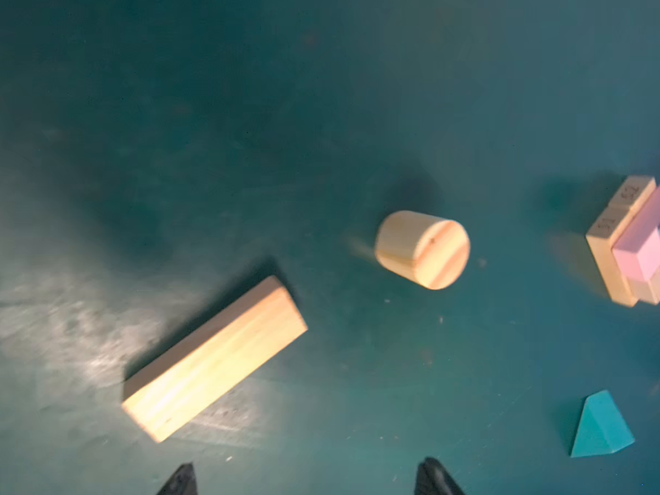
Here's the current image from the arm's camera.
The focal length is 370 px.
The bar @ (213, 359) sits 5.8in from the camera.
In this image, the bar @ (213, 359) sits on the gripper's left.
